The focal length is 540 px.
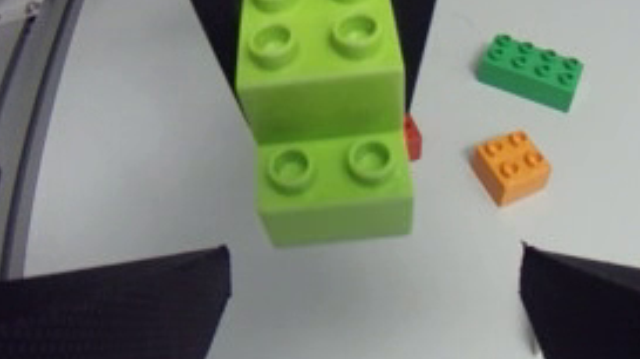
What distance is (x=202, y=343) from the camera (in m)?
0.108

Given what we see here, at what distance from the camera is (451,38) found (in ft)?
1.196

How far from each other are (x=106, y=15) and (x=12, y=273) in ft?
0.823

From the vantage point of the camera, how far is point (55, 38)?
14.61 inches

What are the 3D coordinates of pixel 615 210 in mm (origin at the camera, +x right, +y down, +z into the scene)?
(163, 20, 266)

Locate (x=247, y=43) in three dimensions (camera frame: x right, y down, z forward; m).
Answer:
(-0.014, -0.026, 0.101)

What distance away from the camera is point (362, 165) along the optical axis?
105mm

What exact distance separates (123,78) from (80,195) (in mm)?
104

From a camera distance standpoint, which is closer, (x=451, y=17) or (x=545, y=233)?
(x=545, y=233)

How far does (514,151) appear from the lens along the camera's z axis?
0.274m

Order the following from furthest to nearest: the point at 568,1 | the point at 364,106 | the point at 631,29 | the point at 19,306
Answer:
the point at 568,1, the point at 631,29, the point at 364,106, the point at 19,306

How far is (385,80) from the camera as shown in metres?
0.096

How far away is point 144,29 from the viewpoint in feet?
1.323

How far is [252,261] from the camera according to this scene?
27.2 centimetres

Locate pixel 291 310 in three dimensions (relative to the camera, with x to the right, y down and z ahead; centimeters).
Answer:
(-1.4, 6.4, 25.4)

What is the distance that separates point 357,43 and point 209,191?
222mm

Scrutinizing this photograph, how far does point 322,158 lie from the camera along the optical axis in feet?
0.349

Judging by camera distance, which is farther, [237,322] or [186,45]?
[186,45]

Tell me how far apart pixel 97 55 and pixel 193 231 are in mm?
194

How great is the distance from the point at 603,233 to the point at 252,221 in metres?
0.190

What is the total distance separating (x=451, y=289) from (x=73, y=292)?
21.0 cm

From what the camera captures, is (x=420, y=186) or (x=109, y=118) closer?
(x=420, y=186)

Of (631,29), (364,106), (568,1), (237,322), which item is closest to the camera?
(364,106)
